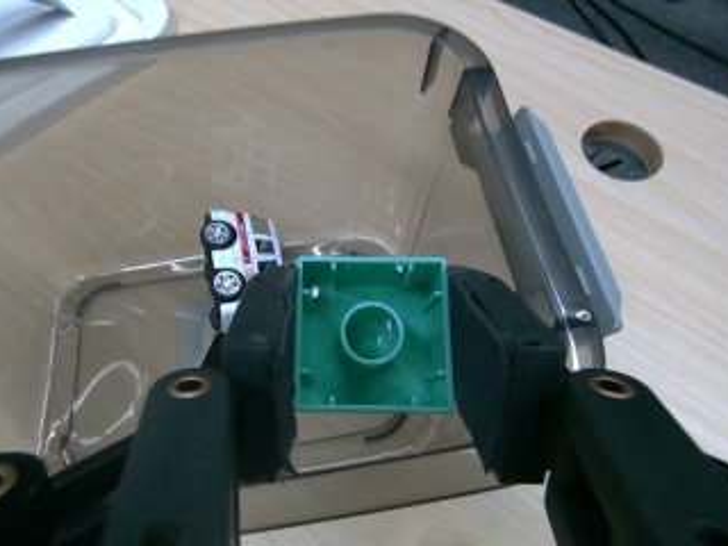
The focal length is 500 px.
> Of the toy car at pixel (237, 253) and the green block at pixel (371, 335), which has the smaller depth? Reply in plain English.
Of the two, the toy car at pixel (237, 253) and the green block at pixel (371, 335), the one nearest the camera is the green block.
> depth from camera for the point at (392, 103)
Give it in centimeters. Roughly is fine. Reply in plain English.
From where the picture was taken, the point at (392, 103) is about 21 cm away.
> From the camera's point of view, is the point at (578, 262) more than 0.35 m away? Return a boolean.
false
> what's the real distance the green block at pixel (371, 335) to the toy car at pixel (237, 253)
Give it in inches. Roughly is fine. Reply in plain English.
The vector from the green block at pixel (371, 335) to the toy car at pixel (237, 253) has a length of 6 in.
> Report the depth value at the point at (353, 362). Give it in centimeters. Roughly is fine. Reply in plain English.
From the lens, the point at (353, 362) is about 9 cm away.
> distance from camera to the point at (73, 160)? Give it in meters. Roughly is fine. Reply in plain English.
The distance from the camera to the point at (73, 160) is 0.21 m.
